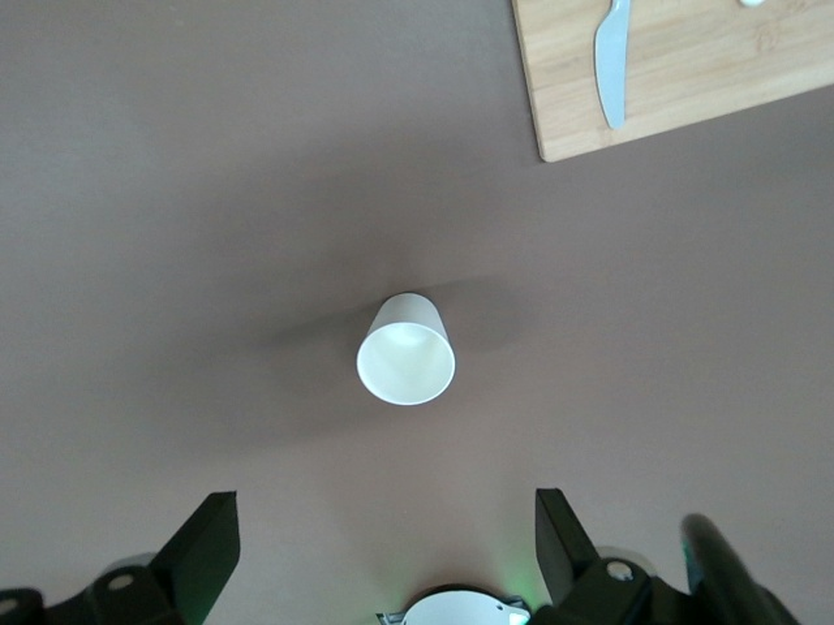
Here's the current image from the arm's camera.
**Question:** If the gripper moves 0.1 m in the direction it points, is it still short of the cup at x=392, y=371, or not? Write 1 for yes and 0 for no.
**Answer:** 1

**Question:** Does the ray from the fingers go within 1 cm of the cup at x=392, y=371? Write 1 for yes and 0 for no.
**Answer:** 0

